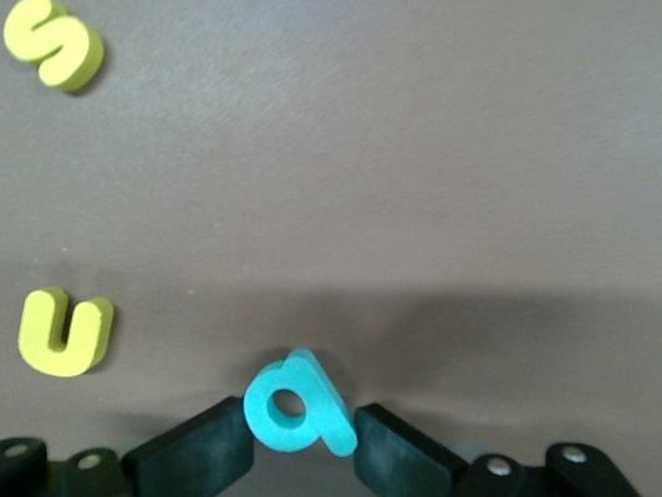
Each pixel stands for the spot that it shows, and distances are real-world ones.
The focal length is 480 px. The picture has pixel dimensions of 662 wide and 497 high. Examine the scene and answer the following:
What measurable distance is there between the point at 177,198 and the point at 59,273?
0.04 meters

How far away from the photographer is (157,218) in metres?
0.15

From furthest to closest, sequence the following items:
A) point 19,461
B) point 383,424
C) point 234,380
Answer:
point 234,380 > point 383,424 > point 19,461

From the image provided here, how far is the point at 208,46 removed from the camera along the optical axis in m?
0.14

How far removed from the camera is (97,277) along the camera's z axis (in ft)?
0.49

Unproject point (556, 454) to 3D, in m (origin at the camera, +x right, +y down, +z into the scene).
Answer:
(0.050, 0.045, 0.105)

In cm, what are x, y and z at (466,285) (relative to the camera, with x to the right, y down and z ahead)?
(4.1, 1.1, 14.5)

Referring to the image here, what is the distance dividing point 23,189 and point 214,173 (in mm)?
59

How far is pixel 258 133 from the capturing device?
0.470ft

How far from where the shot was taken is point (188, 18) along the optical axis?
14.1 centimetres

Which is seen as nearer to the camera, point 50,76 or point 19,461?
point 19,461

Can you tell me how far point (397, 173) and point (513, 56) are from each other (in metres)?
0.05

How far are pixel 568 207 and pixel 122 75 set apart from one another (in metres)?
0.14

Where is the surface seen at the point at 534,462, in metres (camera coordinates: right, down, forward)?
(0.064, 0.067, 0.150)

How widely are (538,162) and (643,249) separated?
4.2cm

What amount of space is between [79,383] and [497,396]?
130mm

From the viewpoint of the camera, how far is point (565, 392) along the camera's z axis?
0.485 ft

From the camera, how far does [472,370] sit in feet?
0.48

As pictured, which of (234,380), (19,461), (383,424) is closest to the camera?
(19,461)

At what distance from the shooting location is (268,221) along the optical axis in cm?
14.6

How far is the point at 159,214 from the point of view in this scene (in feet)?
0.48

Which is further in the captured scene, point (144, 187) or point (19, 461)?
point (144, 187)
